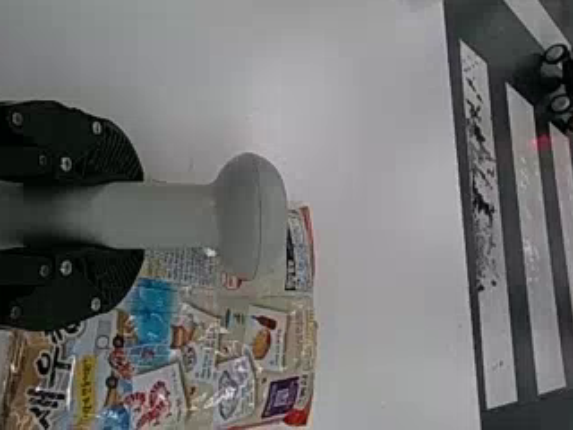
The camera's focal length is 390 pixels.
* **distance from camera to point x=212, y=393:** 230 mm.
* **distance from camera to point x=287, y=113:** 377 mm.
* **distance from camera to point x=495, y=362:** 2260 mm.
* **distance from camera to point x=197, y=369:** 226 mm.
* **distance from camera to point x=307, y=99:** 399 mm.
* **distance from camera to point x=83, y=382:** 183 mm.
